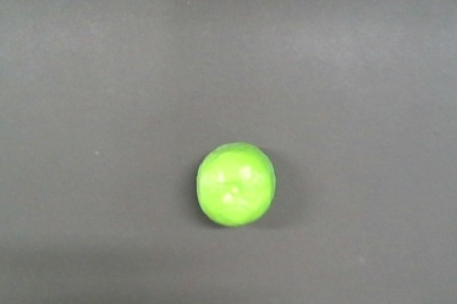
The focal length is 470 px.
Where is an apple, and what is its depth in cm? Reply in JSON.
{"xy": [236, 184], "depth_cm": 41.4}
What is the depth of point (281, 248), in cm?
48.8
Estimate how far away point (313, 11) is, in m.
0.45
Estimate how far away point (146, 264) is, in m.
0.50
